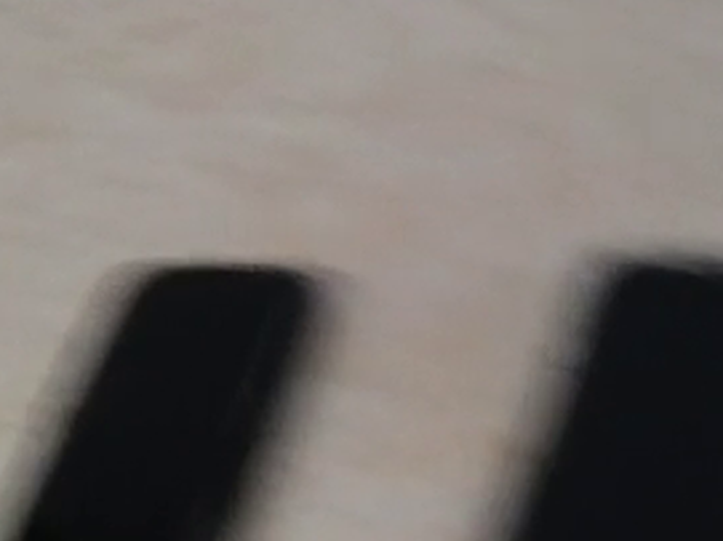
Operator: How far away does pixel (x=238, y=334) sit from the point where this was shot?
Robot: 42.9 cm
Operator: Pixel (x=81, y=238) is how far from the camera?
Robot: 49.7 cm
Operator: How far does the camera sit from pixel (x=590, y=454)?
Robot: 36.3 cm
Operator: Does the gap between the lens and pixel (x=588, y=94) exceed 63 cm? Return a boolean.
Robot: False
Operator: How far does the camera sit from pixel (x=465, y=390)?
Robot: 40.1 cm
